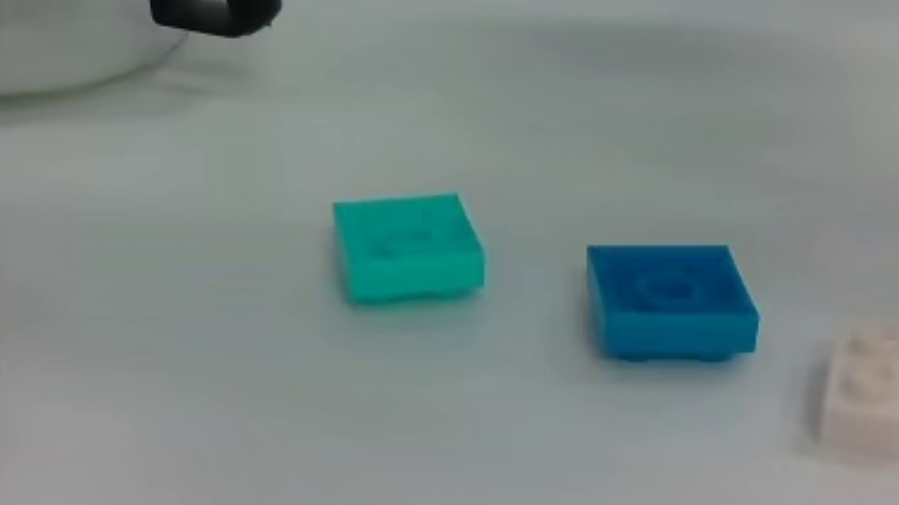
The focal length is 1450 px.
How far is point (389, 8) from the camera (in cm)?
52.8
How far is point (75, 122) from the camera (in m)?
0.442
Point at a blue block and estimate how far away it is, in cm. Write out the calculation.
Position in the image: (668, 303)
Edge pixels: (592, 303), (752, 303)
Size in the image = 752 - 592 = 160 px
Real size: about 3.3 cm
Distance = focal length * real size / size in the image = 1450 * 3.3 / 160 = 29.9 cm
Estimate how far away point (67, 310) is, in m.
0.341
